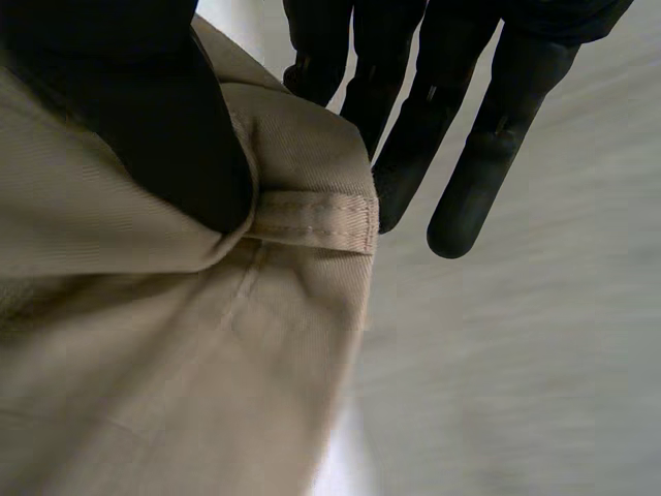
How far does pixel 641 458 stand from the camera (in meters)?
0.412

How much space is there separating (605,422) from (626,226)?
210mm

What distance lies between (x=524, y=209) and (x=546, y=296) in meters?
0.104

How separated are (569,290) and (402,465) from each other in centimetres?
28.8

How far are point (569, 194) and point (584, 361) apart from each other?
18.6cm

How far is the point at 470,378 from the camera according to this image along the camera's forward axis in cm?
48.0

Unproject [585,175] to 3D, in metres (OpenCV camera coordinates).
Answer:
(0.294, -0.079, 0.459)

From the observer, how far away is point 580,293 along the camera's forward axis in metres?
0.448

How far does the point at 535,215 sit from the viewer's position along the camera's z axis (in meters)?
0.474

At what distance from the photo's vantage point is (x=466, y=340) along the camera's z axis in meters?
0.486

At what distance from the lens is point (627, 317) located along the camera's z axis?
429 mm

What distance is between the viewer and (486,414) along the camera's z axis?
1.541 feet

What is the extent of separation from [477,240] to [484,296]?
0.222ft

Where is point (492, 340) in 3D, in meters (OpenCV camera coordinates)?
(0.194, 0.113, 0.476)

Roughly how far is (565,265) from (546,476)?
0.234m

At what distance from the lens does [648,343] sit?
420 millimetres

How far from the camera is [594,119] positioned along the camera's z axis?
46.2 centimetres

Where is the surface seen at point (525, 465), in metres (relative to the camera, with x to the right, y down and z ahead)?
(0.221, 0.247, 0.450)
